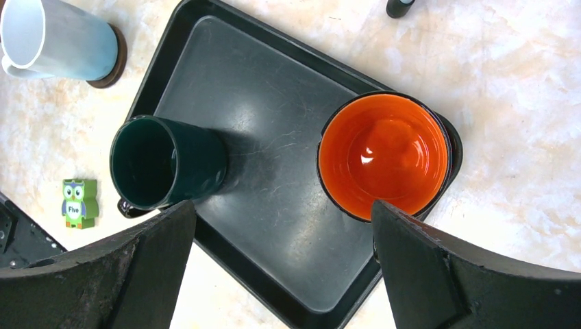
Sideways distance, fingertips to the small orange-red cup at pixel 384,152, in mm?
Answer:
90mm right or so.
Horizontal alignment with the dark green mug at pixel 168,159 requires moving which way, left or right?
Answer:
Left, as far as I can tell.
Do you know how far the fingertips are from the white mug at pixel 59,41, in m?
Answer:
The gap is 0.349m.
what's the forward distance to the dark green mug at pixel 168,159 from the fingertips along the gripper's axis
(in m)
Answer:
Estimated 0.149m.
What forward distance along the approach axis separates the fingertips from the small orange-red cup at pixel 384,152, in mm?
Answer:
104mm more.
